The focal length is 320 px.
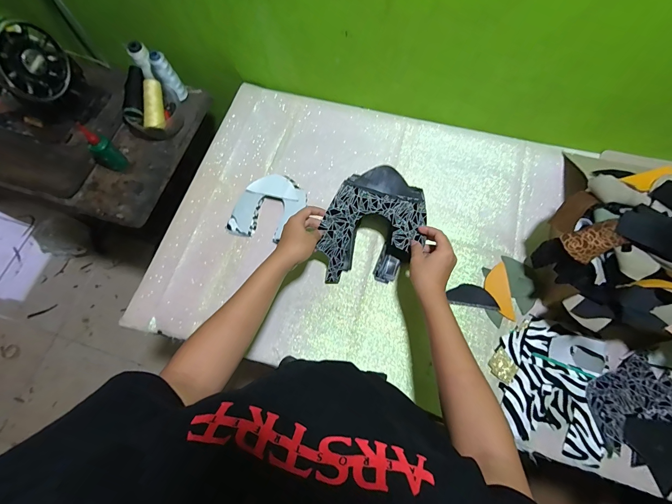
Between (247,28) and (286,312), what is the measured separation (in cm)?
60.0

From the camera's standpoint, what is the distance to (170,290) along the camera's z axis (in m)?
0.617

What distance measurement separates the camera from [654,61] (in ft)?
1.555

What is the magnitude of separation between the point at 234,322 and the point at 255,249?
26.7 centimetres

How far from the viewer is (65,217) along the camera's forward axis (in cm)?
136.9

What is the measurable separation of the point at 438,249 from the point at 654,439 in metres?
0.450

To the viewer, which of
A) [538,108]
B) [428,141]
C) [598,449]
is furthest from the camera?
[428,141]

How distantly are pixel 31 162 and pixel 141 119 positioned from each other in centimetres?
28.3

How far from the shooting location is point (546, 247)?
0.537 meters

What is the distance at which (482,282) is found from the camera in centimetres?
60.2

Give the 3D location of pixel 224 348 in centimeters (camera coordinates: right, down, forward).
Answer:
(-13.4, 11.7, 38.4)

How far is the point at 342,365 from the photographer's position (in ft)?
1.156

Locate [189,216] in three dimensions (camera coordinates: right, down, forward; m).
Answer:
(-0.309, -0.074, 0.670)

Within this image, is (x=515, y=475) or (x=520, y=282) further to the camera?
(x=520, y=282)

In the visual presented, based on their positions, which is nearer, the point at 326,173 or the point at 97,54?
the point at 326,173

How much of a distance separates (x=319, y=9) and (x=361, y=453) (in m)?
0.690

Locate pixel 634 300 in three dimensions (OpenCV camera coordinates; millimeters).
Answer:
(408, 66, 435)

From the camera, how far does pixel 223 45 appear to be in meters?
0.752

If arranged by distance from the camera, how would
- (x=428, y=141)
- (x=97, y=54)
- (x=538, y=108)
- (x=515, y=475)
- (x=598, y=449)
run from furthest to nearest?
(x=97, y=54) → (x=428, y=141) → (x=538, y=108) → (x=598, y=449) → (x=515, y=475)

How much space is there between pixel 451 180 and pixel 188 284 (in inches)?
22.94

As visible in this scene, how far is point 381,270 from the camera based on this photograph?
612 mm

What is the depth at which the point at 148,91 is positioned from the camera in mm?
713

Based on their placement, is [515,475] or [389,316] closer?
[515,475]
